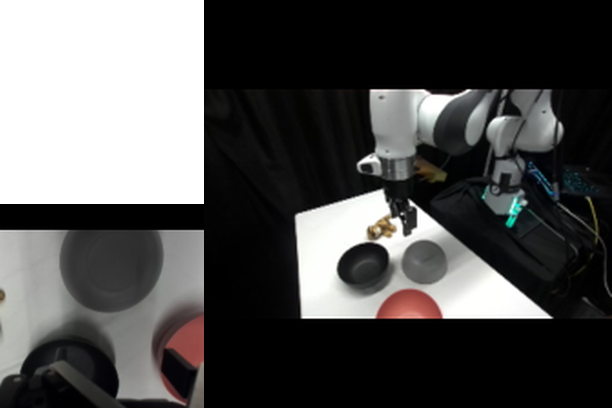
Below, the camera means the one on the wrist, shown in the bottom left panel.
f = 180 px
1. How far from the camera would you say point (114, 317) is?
It's 35.7cm away.
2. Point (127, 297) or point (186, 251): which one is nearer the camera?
Point (127, 297).
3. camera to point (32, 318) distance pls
I'd estimate 34.3cm.
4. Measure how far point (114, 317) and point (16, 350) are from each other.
About 21.1cm.
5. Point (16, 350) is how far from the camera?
Somewhere near 35.1cm.
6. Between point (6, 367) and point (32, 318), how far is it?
About 12.5cm, straight-line.
